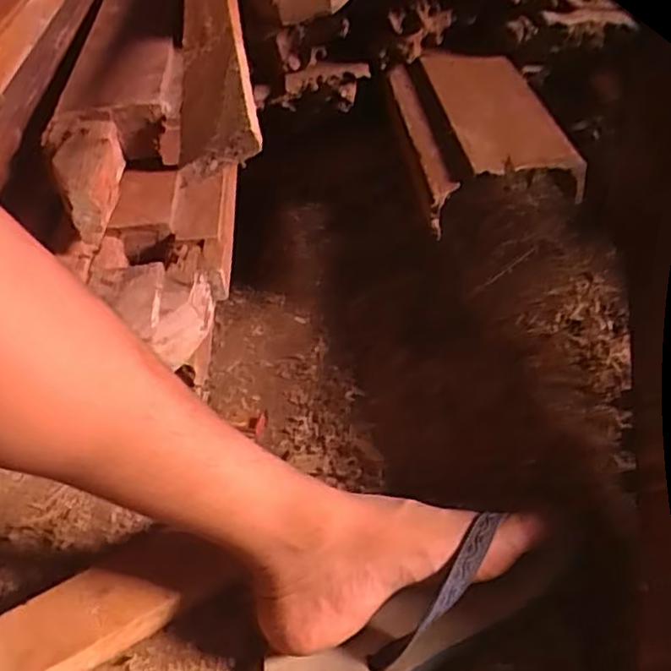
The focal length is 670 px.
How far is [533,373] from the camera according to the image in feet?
2.185

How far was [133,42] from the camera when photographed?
69.9 centimetres

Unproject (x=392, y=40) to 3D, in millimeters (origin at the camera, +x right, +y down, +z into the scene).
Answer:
(62, -322, 735)

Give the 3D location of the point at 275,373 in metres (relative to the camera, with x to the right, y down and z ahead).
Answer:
(-0.061, 0.039, 0.690)

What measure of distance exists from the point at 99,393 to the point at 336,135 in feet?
1.829

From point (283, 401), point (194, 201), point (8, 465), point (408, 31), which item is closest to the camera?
point (8, 465)

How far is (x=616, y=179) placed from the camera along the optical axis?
80.4 centimetres

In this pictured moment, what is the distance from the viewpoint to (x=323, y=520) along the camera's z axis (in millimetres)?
434

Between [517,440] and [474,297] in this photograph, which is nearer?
[517,440]

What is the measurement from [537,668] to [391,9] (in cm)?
63.2

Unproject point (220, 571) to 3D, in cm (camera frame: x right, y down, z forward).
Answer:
(-8.7, 17.9, 51.0)

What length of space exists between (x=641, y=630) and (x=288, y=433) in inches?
12.96

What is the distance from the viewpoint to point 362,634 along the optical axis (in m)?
0.472

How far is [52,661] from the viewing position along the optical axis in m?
0.449

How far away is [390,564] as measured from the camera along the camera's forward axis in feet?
1.449

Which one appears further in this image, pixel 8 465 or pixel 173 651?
pixel 173 651

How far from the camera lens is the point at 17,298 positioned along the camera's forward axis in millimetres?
310

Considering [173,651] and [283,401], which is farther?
[283,401]

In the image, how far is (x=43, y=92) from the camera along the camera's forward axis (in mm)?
607

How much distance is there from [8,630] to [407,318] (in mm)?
464

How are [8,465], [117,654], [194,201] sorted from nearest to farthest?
[8,465]
[117,654]
[194,201]

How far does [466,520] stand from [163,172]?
1.254ft
